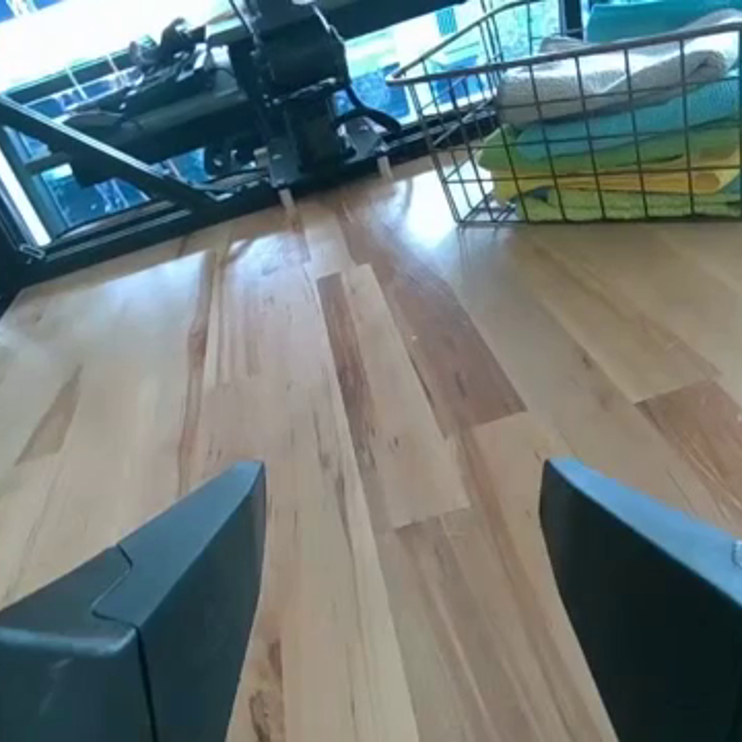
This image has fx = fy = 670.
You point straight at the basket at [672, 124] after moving 0.187 meters to the right and 0.057 meters up.
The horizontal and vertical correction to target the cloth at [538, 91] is 0.112 meters to the right and 0.077 meters up.
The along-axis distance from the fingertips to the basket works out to 0.344 meters.
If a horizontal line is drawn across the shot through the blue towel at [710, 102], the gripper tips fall below it.
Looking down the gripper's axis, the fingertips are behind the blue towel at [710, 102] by 0.333 meters.
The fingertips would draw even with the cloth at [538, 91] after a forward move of 0.379 meters.
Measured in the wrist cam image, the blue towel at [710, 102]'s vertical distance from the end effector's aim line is 0.070 meters up.
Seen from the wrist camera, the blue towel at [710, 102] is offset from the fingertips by 0.203 meters to the right.
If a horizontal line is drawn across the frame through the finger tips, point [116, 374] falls above it.
